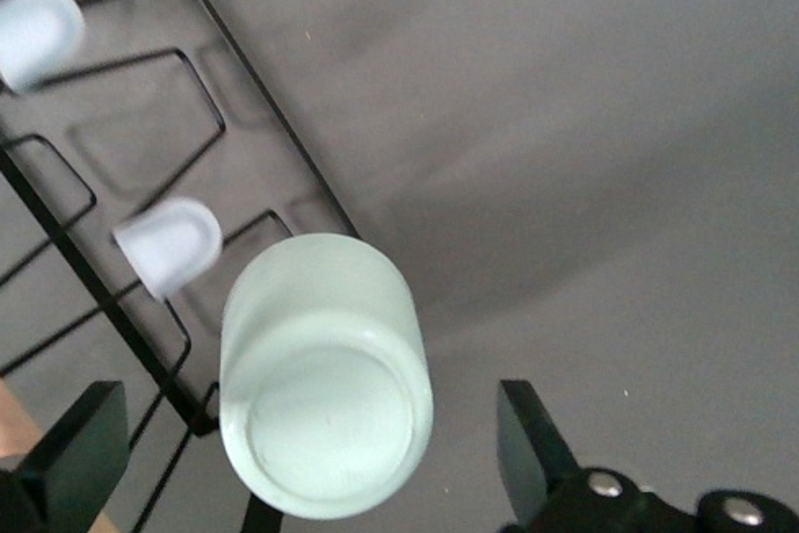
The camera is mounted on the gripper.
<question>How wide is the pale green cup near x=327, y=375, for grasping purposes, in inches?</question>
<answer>2.2 in</answer>
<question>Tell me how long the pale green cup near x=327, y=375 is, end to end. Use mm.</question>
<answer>close to 89 mm</answer>
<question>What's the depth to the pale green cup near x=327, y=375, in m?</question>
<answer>It's roughly 0.159 m from the lens.</answer>
